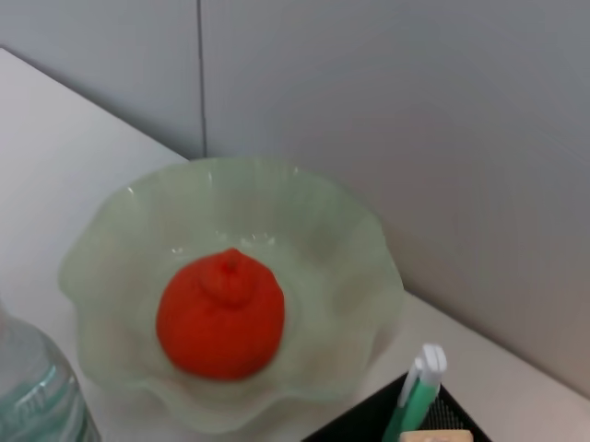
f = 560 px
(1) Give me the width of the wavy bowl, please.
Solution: 205 millimeters
